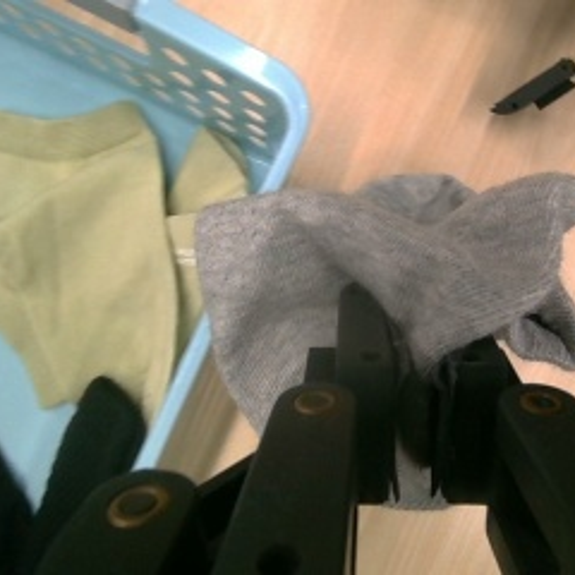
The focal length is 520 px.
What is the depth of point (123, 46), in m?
0.198
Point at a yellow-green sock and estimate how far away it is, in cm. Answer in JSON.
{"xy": [68, 240], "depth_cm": 22.9}
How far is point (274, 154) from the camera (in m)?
0.233
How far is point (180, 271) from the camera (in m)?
0.220
